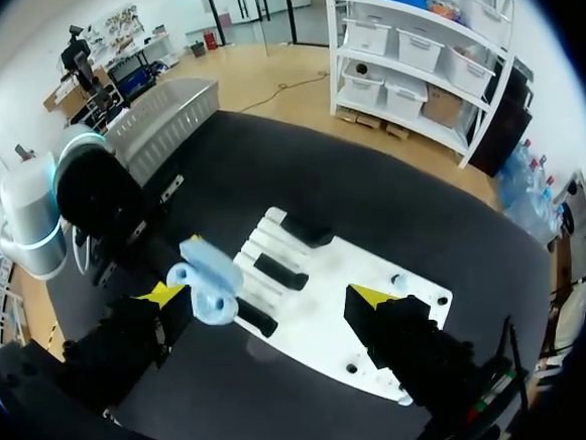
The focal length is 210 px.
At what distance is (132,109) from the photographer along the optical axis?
41.3 centimetres

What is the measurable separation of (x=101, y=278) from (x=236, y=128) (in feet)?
1.23

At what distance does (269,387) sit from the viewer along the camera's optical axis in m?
0.20

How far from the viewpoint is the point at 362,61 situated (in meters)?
1.06

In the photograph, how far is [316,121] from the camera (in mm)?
1546

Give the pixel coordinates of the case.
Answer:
(204, 282)

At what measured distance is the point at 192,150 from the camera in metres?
0.39

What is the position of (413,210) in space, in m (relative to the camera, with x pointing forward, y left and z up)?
(0.291, -0.185, 0.013)

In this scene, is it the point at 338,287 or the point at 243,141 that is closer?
the point at 338,287

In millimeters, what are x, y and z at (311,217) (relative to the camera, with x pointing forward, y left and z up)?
(299, -25, 3)

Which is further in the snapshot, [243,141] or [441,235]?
[243,141]

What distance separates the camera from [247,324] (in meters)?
0.23

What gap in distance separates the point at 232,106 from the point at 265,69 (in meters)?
0.88

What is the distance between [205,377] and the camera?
20.2 centimetres

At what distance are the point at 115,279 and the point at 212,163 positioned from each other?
0.920ft

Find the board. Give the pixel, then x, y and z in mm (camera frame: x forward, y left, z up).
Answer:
(320, 326), at (226, -33, -124)

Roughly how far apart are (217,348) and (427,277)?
29.0cm

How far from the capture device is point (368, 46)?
0.95m
